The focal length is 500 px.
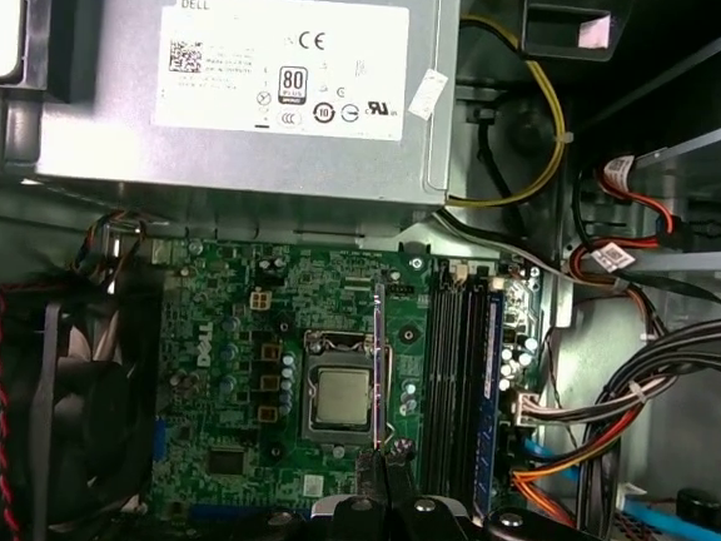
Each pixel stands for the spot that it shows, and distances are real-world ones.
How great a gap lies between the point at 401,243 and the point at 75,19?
0.667 feet

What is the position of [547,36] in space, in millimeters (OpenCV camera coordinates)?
(62, -78, 166)

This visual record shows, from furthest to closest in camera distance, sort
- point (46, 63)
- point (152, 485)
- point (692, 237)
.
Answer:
point (152, 485)
point (692, 237)
point (46, 63)

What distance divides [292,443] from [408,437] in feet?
0.234

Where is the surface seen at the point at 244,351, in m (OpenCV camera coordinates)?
(-0.069, 0.048, 0.295)

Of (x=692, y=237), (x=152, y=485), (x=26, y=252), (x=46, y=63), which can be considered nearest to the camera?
(x=46, y=63)

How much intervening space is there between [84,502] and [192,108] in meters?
0.156

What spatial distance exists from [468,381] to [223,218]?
0.556 feet

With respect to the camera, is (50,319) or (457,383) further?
(457,383)

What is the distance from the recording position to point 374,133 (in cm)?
15.7

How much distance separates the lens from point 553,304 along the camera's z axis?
1.023 feet

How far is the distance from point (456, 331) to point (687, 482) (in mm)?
194

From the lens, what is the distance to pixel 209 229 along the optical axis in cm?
30.3

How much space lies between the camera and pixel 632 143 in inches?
9.79

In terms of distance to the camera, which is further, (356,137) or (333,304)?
(333,304)

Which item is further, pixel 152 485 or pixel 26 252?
pixel 152 485

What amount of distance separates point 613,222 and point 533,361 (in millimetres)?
101

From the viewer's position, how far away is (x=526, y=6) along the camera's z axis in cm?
16.1

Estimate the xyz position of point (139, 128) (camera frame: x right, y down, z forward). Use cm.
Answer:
(-6.9, -4.4, 15.4)

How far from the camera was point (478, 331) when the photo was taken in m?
0.295

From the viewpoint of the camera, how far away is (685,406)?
0.328 meters

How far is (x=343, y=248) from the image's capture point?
0.980 feet

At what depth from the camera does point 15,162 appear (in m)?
0.151
